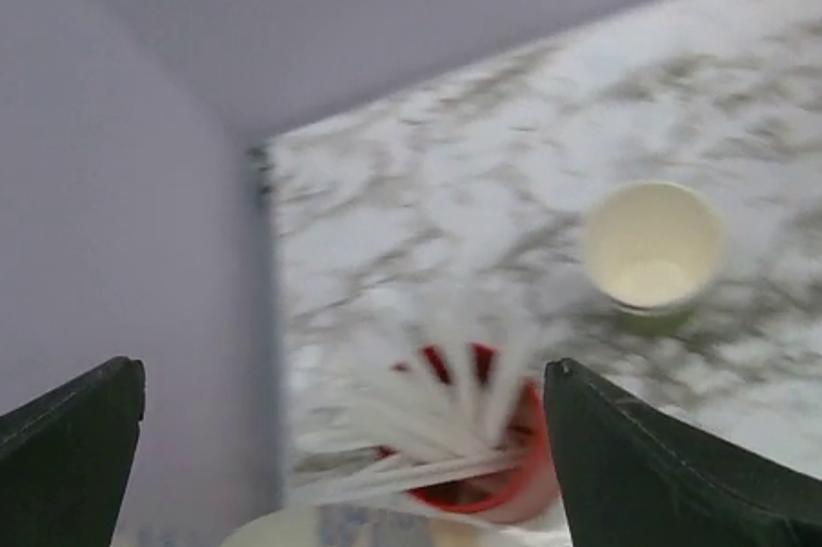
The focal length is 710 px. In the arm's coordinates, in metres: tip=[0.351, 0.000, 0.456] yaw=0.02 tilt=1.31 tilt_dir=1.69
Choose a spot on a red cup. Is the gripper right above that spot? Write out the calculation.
Red cup: pixel (502, 497)
Spot straight below the gripper: (579, 528)
Gap right in the picture ≈ -0.034 m
Gap up in the picture ≈ 0.012 m
Picture right, in the arm's axes = (cos(yaw), sin(yaw)) = (cos(0.02), sin(0.02)) = (1.000, 0.020)
Picture up, in the arm's axes = (-sin(yaw), cos(yaw)) = (-0.020, 1.000)
Move = gap right × picture right + gap up × picture up = -0.034 × (1.000, 0.020) + 0.012 × (-0.020, 1.000) = (-0.034, 0.011) m
New position = tip + move = (0.351, 0.000) + (-0.034, 0.011) = (0.317, 0.011) m
Distance to move = √((-0.034)² + 0.011²) = 0.036 m
Lined up (within 0.02 m)? 0.036 ≥ 0.02, so no
